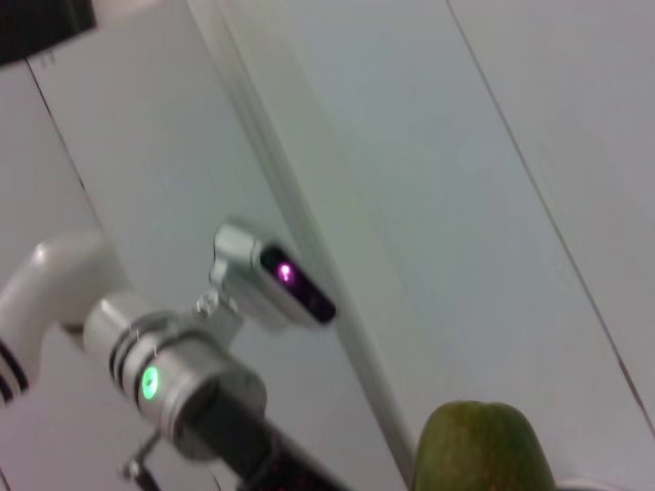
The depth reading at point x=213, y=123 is 126 cm.
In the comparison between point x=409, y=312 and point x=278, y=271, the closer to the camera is point x=278, y=271.
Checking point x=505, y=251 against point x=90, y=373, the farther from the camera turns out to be point x=90, y=373.
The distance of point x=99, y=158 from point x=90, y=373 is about 43 cm.
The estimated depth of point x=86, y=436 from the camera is 123 cm.
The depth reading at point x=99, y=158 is 126 cm.
